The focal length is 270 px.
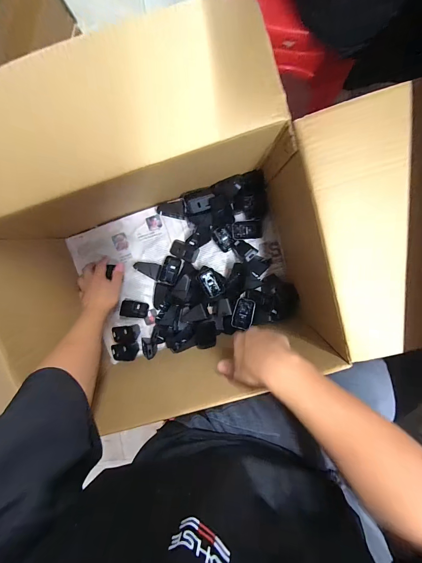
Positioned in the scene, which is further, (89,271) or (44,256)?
(89,271)

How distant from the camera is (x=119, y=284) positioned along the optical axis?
630 mm

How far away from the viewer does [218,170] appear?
1.793 feet

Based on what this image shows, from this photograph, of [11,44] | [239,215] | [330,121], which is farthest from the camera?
[239,215]

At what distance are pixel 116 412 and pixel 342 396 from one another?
37.5 cm

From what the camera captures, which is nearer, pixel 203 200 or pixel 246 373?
pixel 246 373

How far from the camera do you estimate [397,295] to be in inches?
14.93

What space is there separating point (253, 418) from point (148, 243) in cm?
46.9

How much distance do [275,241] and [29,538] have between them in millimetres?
615

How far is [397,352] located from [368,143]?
0.286 meters

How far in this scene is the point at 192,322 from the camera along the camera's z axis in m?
0.684

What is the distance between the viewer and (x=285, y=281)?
26.53 inches

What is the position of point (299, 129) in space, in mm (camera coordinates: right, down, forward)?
(114, -197, 356)

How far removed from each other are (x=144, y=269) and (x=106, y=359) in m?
0.255

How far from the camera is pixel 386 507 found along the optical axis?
0.817 ft

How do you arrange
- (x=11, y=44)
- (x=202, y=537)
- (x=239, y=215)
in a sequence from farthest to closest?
(x=239, y=215), (x=11, y=44), (x=202, y=537)

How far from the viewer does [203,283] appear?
0.662m

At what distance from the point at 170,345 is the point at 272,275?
0.309 metres

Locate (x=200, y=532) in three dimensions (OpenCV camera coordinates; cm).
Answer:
(-0.8, 19.8, 21.6)

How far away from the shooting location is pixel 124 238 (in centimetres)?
68.1

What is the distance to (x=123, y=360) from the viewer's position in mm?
718

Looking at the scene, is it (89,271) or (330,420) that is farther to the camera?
(89,271)

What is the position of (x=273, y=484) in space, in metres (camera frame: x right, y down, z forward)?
(0.073, 0.238, 0.322)
